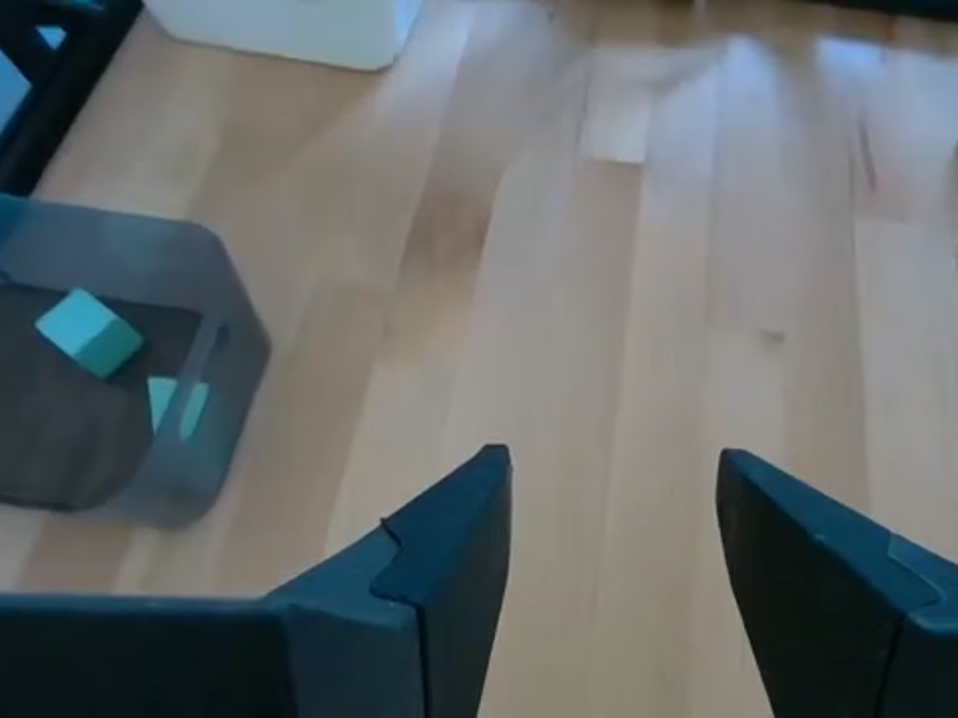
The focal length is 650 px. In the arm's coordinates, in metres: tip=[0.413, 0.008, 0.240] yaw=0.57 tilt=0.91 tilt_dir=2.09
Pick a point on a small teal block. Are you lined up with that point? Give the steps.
Small teal block: pixel (80, 326)
Going straight down, the gripper lands at: (553, 669)
Offset right in the picture ~ -0.254 m
Offset up in the picture ~ 0.157 m
Picture right, in the arm's axes = (cos(yaw), sin(yaw)) = (cos(0.57), sin(0.57)) = (0.842, 0.540)
Picture up, in the arm's axes = (-sin(yaw), cos(yaw)) = (-0.540, 0.842)
Move = offset right * picture right + offset up * picture up = -0.254 * (0.842, 0.540) + 0.157 * (-0.540, 0.842) = (-0.299, -0.005) m
Goal = tip + move = (0.413, 0.008) + (-0.299, -0.005) = (0.114, 0.003) m
Distance to move = sqrt((-0.299)**2 + (-0.005)**2) = 0.299 m
Lined up (within 0.02 m)? 0.299 >= 0.02, so no
